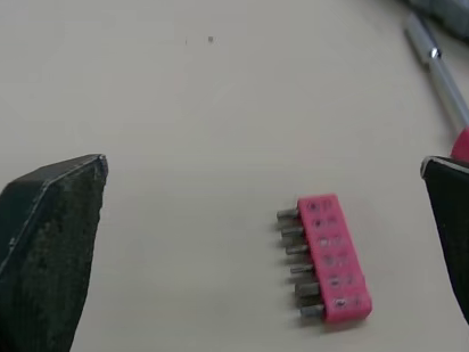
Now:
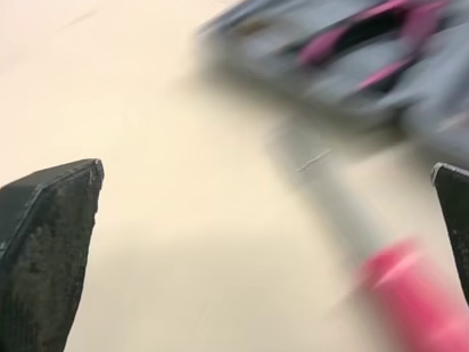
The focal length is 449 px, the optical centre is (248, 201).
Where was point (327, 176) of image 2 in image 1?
[450, 84]
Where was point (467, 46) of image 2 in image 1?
out of view
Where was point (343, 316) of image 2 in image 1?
hidden
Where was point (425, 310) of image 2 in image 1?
out of view
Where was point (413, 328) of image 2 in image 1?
out of view
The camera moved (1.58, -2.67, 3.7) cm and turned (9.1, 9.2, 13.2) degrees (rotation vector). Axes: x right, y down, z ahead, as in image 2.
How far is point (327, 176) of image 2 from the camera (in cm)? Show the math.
Match in image 1: (450, 84)
Lens distortion: small
Without the rotation = (450, 84) rotated by (-9.1, -9.2, -13.2) degrees = (343, 130)
Shift in y = 130 − 176 = -46 px
Pixels from centre = 130 − 201 = -71 px
Depth = (focal length × move down − pixels from centre × move ahead) ÷ shift = (449 × (-2.67) − (-71) × 3.7) ÷ (-46) = (-1198.83 − (-262.7)) ÷ (-46) = -936.13 ÷ (-46) = 20.4 cm
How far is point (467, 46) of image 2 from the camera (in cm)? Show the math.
Match in image 1: out of view, so can't triangulate
Depth by eye ≈ 22.9 cm
